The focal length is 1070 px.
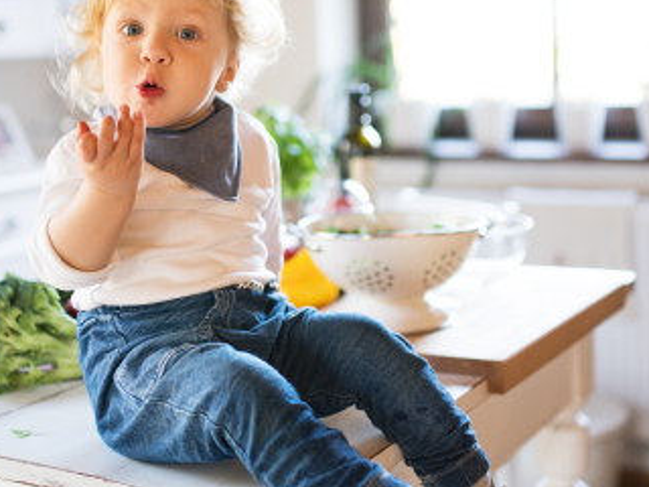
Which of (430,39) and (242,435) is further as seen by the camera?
(430,39)

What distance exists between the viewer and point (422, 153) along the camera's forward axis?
3066 millimetres

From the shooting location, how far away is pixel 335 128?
3178 mm

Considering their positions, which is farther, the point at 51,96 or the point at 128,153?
the point at 51,96

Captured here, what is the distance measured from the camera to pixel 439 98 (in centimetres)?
314

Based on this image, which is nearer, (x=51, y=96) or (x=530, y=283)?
(x=530, y=283)

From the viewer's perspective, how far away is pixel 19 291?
1.14 metres

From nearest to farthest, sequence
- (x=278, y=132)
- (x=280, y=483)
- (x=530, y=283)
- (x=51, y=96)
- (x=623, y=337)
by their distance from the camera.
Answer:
(x=280, y=483)
(x=530, y=283)
(x=278, y=132)
(x=623, y=337)
(x=51, y=96)

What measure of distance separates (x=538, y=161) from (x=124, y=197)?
2.11 m

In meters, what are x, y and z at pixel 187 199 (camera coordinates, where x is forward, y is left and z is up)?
(1.03, 0.13, 0.04)

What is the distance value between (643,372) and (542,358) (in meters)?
1.55

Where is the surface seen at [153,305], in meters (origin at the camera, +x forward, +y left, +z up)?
(1.00, 0.16, -0.06)

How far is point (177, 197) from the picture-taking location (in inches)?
40.5

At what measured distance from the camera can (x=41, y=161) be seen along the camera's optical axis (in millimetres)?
2967

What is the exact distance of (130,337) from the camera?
39.1 inches

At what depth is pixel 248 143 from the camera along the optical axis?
3.73 feet

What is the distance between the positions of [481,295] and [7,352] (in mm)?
657

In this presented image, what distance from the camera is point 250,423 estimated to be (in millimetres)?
854

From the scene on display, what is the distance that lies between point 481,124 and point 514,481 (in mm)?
1202

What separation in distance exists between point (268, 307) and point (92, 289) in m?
0.17

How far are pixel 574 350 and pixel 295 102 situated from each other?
182 cm

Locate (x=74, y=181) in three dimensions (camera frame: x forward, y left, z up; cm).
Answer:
(97, 23, 6)

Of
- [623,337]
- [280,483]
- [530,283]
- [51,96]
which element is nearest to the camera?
[280,483]
